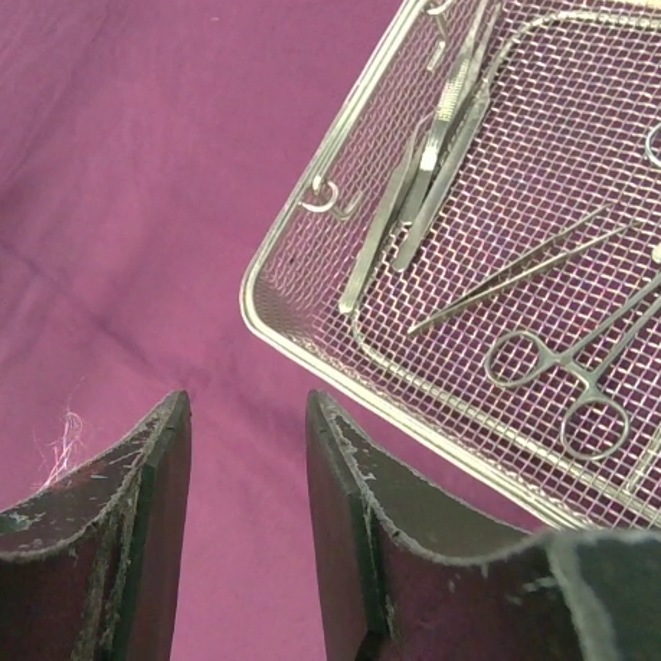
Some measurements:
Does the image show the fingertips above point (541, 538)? yes
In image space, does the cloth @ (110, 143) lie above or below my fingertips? above
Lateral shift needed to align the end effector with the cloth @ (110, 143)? 12.1cm to the left
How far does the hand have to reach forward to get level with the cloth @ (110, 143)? 35.2cm
